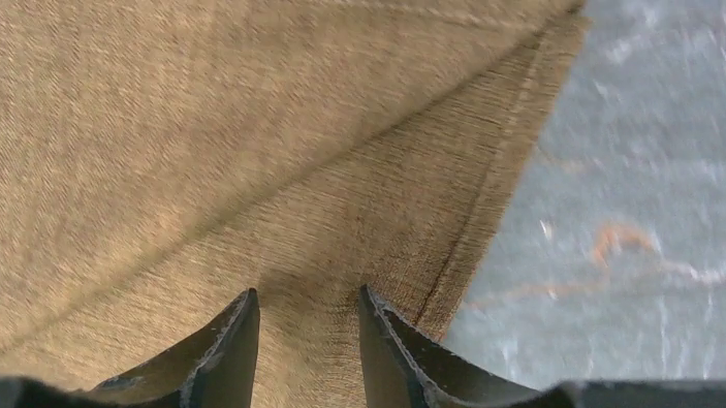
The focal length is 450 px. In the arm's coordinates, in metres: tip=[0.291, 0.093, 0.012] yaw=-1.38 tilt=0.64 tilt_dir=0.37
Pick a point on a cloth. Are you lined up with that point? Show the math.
Cloth: at (152, 155)
Where the gripper would land, going straight down: (309, 295)
Gap right in the image ~ -0.052 m
Gap up in the image ~ 0.047 m
Image right, in the arm's axes = (cos(yaw), sin(yaw)) = (cos(-1.38), sin(-1.38)) = (0.190, -0.982)
Image up, in the arm's axes = (-sin(yaw), cos(yaw)) = (0.982, 0.190)
Move = gap right * image right + gap up * image up = -0.052 * (0.190, -0.982) + 0.047 * (0.982, 0.190) = (0.036, 0.060) m
Goal = tip + move = (0.291, 0.093) + (0.036, 0.060) = (0.327, 0.153) m
Distance to move = sqrt(0.036**2 + 0.060**2) = 0.070 m
Lined up (within 0.02 m)? 0.070 >= 0.02, so no
